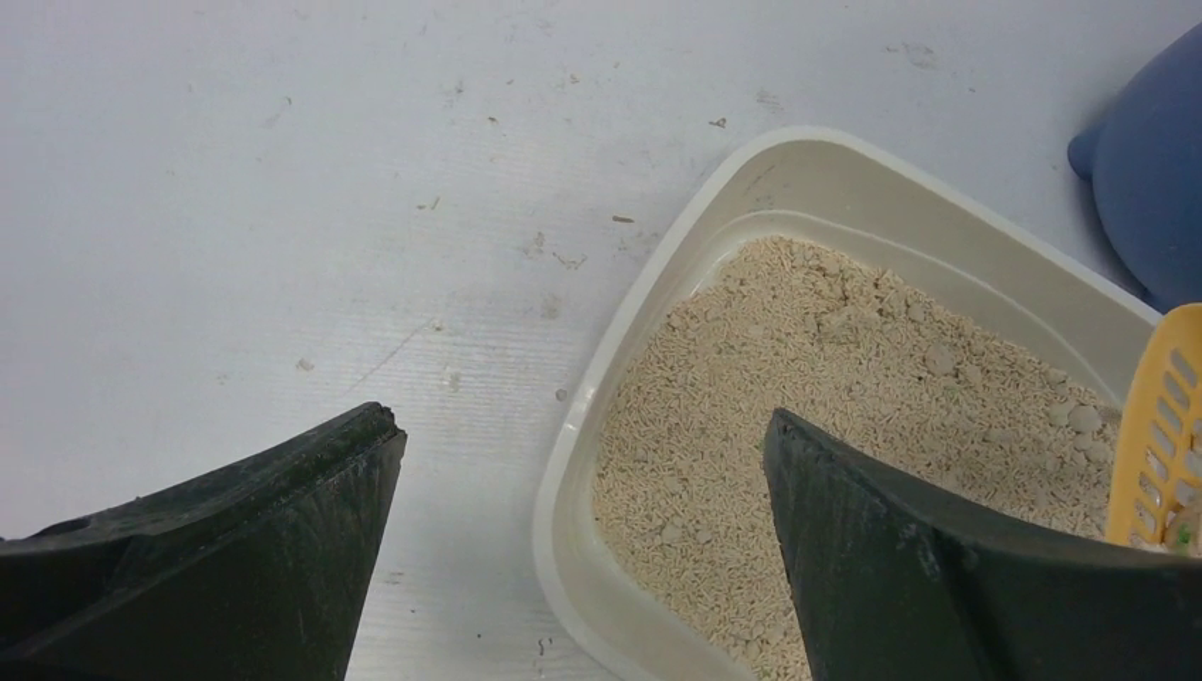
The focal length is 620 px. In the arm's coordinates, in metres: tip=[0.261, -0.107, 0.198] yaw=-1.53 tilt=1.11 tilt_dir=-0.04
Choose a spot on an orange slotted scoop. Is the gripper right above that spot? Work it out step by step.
Orange slotted scoop: pixel (1158, 457)
Where the gripper would land: (532, 454)
Gap right in the picture ≈ 0.173 m
Gap up in the picture ≈ -0.007 m
Picture right, in the arm's axes = (cos(yaw), sin(yaw)) = (cos(-1.53), sin(-1.53)) = (0.041, -0.999)
Picture up, in the arm's axes = (-sin(yaw), cos(yaw)) = (0.999, 0.041)
Move = gap right × picture right + gap up × picture up = 0.173 × (0.041, -0.999) + (-0.007) × (0.999, 0.041) = (0.000, -0.173) m
New position = tip + move = (0.261, -0.107) + (0.000, -0.173) = (0.261, -0.280) m
Length of the move = √(0.000² + (-0.173)²) = 0.173 m
Lined up (within 0.02 m)? 0.173 ≥ 0.02, so no
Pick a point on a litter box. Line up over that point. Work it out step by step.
Litter box: pixel (807, 185)
Where the gripper would land: (532, 454)
Gap right in the picture ≈ 0.141 m
Gap up in the picture ≈ 0.144 m
Picture right, in the arm's axes = (cos(yaw), sin(yaw)) = (cos(-1.53), sin(-1.53)) = (0.041, -0.999)
Picture up, in the arm's axes = (-sin(yaw), cos(yaw)) = (0.999, 0.041)
Move = gap right × picture right + gap up × picture up = 0.141 × (0.041, -0.999) + 0.144 × (0.999, 0.041) = (0.150, -0.135) m
New position = tip + move = (0.261, -0.107) + (0.150, -0.135) = (0.411, -0.242) m
Length of the move = √(0.150² + (-0.135)²) = 0.202 m
Lined up to begin with (within 0.02 m)? 0.202 ≥ 0.02, so no
